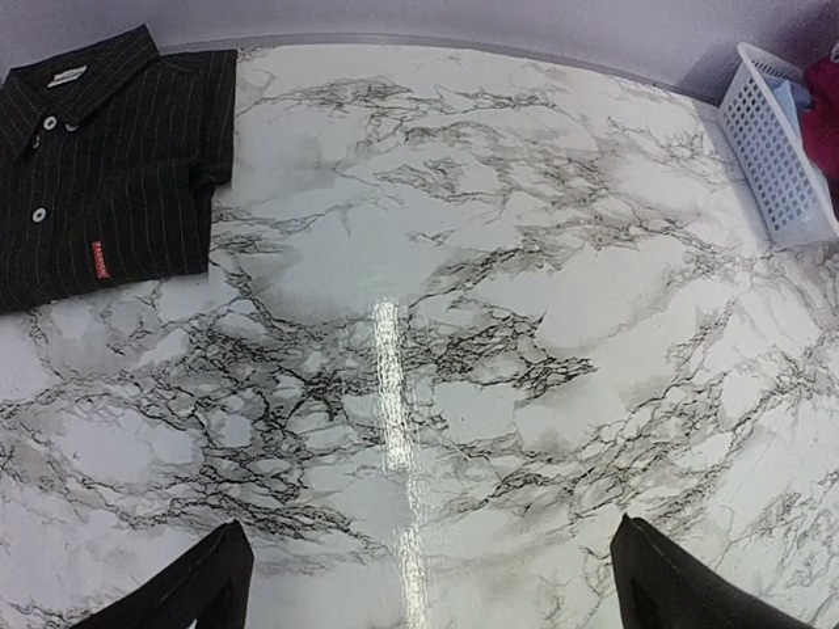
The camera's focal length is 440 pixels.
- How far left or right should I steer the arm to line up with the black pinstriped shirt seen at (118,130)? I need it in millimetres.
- 240mm to the left.
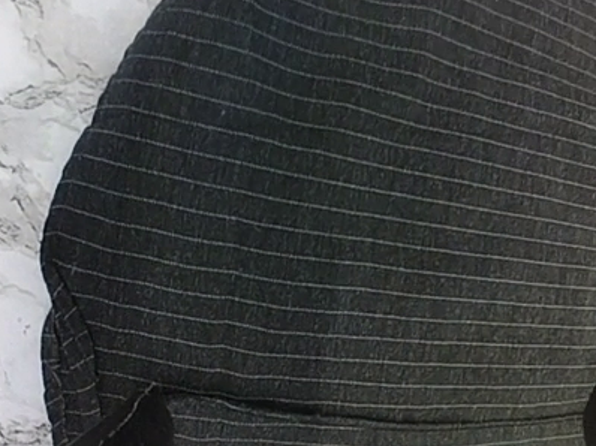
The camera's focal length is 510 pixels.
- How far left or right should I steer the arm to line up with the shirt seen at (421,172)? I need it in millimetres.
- 22mm to the right.
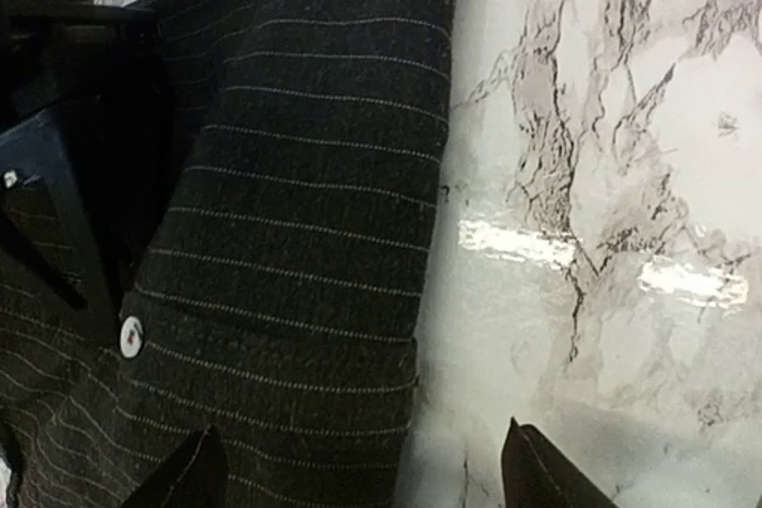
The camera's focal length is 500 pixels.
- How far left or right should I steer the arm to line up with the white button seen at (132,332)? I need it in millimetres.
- 61mm to the left.
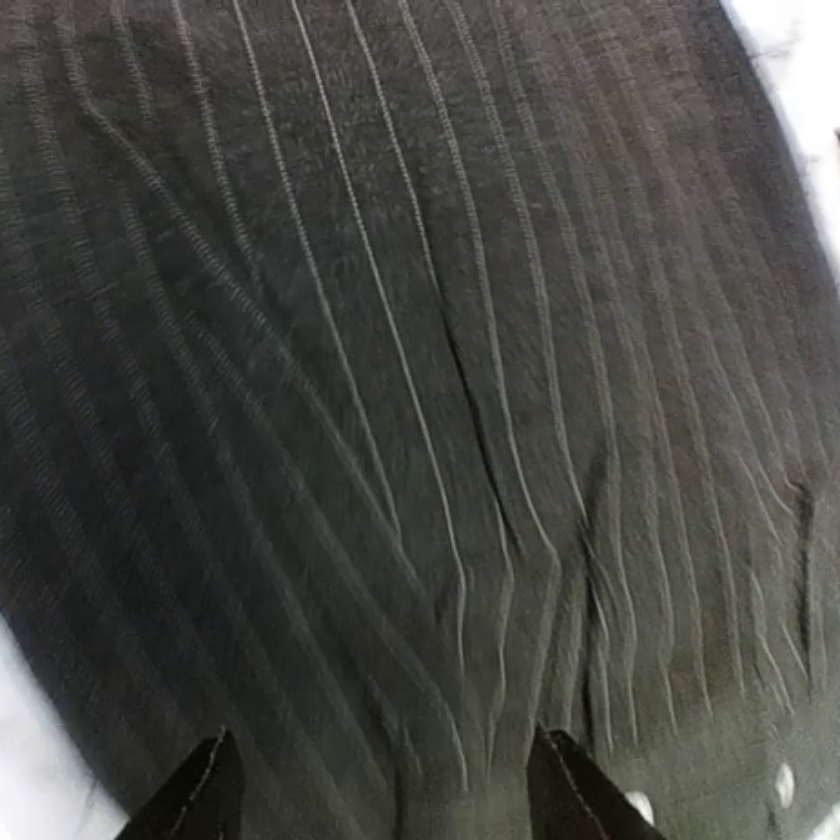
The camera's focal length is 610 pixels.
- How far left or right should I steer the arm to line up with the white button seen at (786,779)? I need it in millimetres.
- 169mm to the right.
